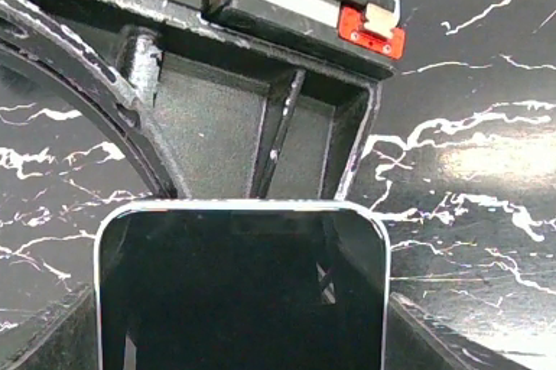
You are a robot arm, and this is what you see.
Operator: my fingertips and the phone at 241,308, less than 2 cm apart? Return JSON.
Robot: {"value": true}
